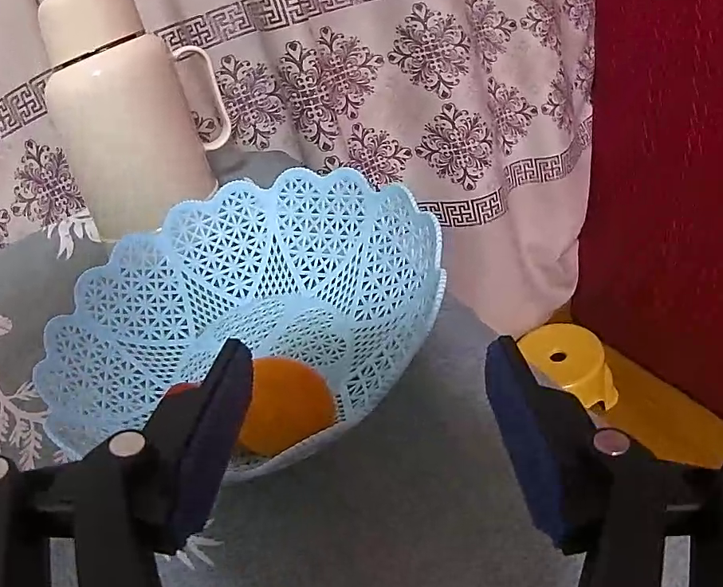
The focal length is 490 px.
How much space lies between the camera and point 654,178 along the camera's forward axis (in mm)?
816

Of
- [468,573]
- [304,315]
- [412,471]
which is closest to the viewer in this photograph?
[468,573]

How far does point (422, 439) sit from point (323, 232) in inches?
5.89

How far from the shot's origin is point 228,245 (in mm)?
314

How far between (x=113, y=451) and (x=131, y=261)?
0.24 m

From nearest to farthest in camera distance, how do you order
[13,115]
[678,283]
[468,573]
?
[468,573] → [13,115] → [678,283]

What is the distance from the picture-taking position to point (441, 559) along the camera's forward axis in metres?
0.15

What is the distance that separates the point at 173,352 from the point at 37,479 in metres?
0.21

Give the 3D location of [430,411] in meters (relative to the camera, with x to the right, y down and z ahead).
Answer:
(0.029, 0.052, 0.207)

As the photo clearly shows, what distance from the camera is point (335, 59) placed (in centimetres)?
66.3

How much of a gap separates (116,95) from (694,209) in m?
0.91

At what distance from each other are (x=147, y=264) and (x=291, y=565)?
8.33 inches

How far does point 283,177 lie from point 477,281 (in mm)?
670

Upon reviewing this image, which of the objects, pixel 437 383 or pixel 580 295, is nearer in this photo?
pixel 437 383

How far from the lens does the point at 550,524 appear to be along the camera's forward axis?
0.226ft

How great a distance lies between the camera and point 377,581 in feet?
0.49

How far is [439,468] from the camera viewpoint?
18.3cm

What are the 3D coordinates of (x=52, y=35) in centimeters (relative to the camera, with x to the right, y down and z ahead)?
(-25.5, -19.8, 29.8)

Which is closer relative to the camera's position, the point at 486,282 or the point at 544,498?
the point at 544,498

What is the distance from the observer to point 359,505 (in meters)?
0.18

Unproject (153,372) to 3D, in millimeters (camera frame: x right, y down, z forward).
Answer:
(-120, 49, 266)

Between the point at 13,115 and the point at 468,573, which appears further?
the point at 13,115

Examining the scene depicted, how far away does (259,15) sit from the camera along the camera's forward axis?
1.746ft
